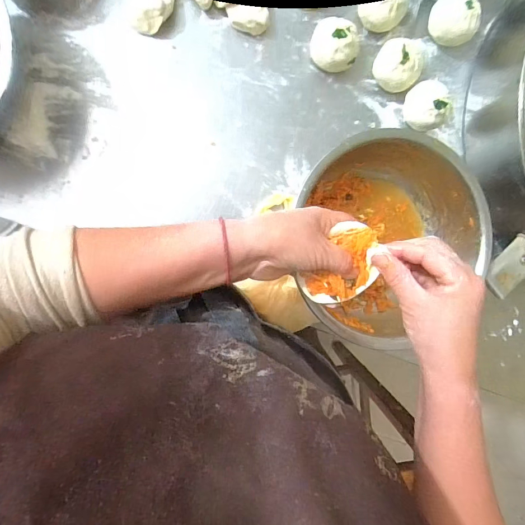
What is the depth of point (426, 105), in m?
0.439
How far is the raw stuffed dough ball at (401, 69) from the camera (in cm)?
45.5
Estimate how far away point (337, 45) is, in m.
0.418
